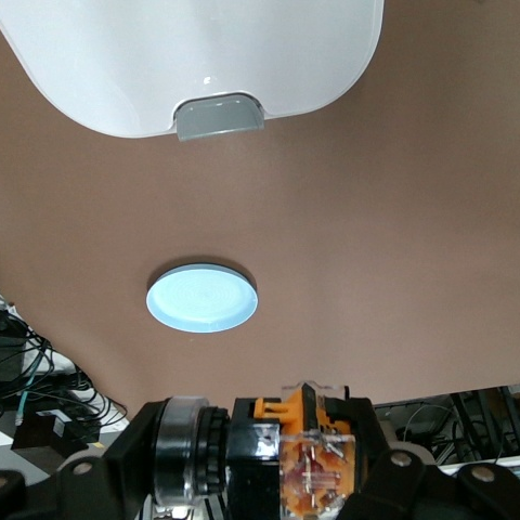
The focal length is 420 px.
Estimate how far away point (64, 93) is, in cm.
28.5
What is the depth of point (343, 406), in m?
0.142
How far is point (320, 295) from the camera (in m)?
0.769
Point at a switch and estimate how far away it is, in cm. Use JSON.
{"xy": [309, 460], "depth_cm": 13.0}
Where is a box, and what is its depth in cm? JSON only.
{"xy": [185, 55], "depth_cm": 27.5}
